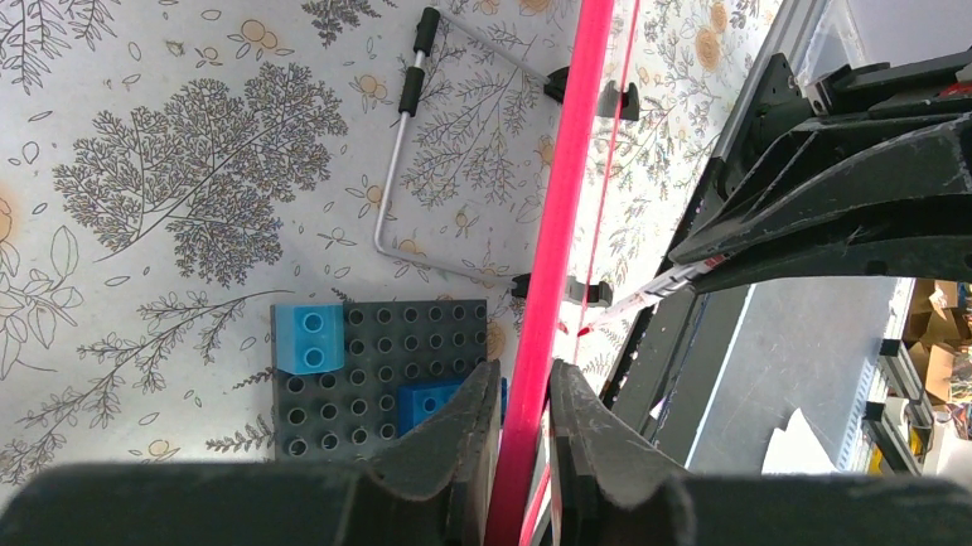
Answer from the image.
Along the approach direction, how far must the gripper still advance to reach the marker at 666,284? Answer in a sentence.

Counting only the direction the gripper points, the marker at 666,284 is ahead of the jaw tips by 0.087m.

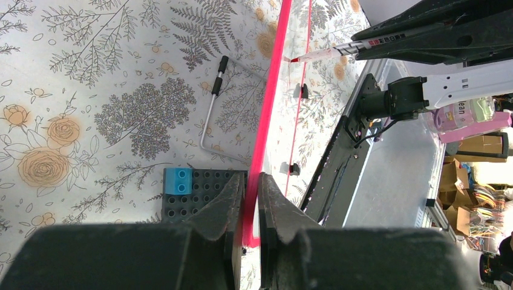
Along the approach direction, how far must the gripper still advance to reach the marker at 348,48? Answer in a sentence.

Counting only the direction the gripper points, the marker at 348,48 is ahead of the jaw tips by 0.125m.

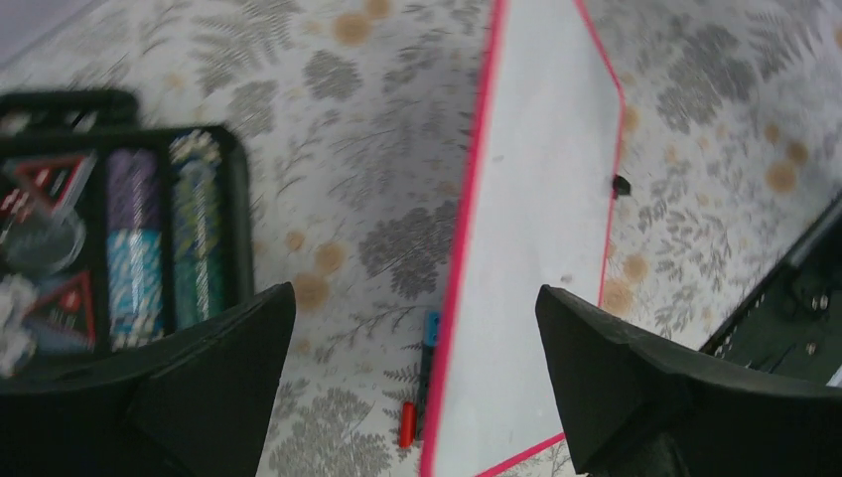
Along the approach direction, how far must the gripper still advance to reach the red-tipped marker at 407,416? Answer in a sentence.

Counting only the direction the gripper points, the red-tipped marker at 407,416 is ahead of the jaw tips by 0.058m.

